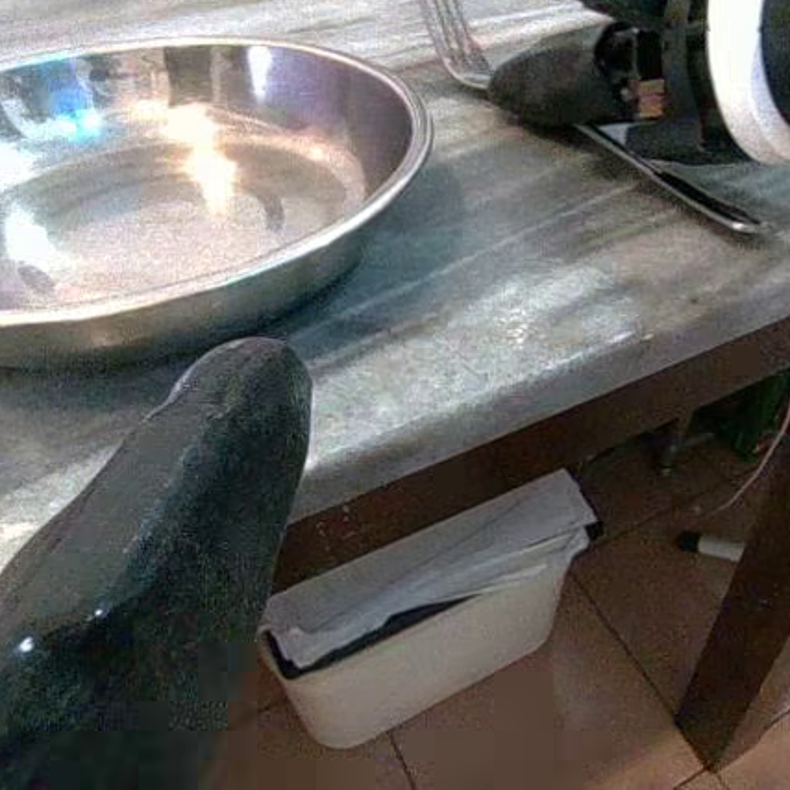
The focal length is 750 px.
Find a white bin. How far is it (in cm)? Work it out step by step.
Position in the image: (441, 633)
Edges: (282, 687), (587, 535)
Size in the image = sqrt((587 - 282)^2 + (687 - 535)^2) = 341 px
Actual size: about 30.2 cm
Depth = focal length * actual size / size in the image = 750 * 30.2 / 341 = 66.4 cm
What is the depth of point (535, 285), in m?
0.205
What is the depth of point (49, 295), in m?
0.201
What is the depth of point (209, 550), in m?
0.069
